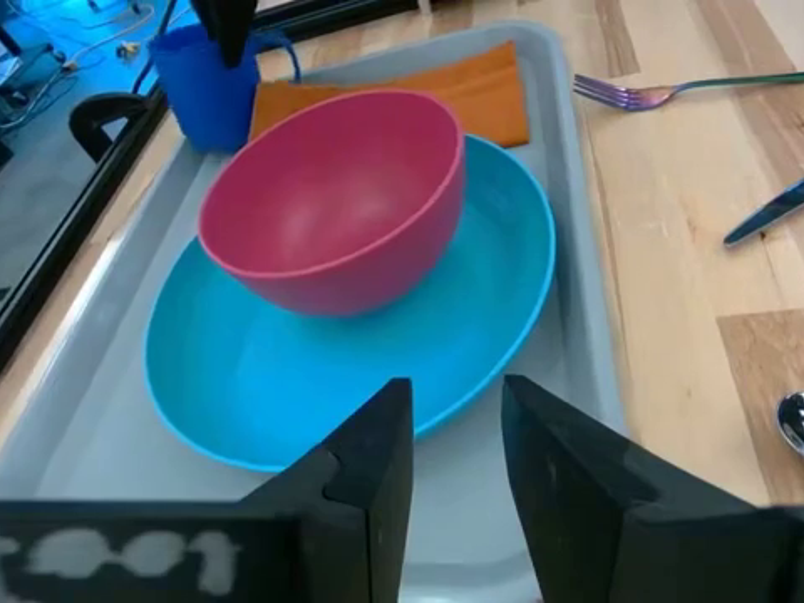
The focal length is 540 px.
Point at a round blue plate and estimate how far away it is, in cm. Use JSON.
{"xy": [265, 371], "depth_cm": 32.6}
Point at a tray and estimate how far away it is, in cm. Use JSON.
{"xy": [91, 449], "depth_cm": 33.6}
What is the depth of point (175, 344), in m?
0.34
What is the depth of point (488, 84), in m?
0.44
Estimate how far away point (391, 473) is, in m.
0.07
